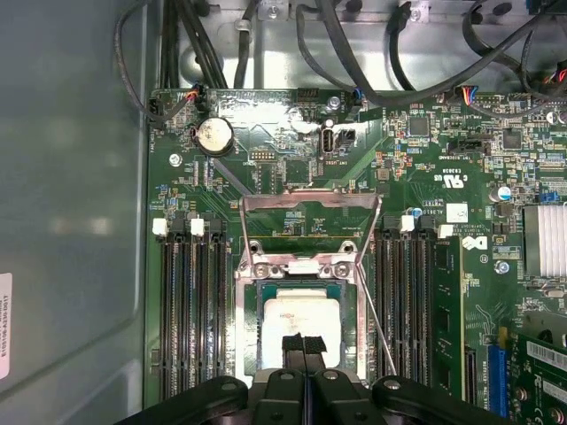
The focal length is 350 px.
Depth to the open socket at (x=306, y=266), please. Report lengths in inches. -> 8.0 inches
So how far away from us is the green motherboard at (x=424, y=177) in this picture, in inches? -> 8.4 inches
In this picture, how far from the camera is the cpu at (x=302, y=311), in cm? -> 19.9 centimetres
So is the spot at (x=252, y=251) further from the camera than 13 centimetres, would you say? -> yes
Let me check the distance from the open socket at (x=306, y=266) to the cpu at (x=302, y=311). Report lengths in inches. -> 1.0 inches
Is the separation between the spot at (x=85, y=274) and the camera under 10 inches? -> yes
